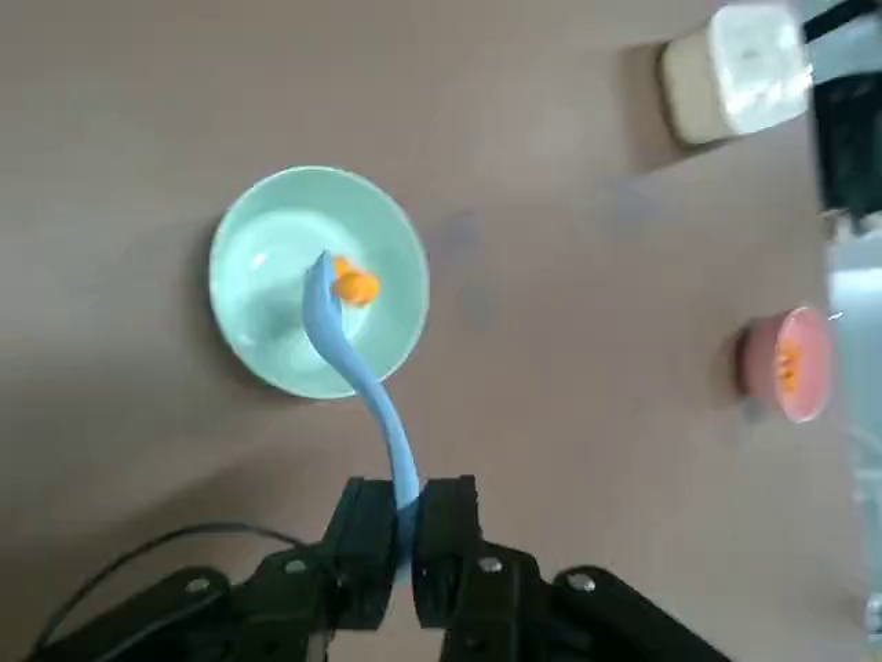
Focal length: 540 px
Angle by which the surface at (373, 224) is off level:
70 degrees
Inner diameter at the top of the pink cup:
12.7 cm
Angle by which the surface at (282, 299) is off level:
1 degree
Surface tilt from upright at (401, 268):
21 degrees
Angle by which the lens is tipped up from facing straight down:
36 degrees
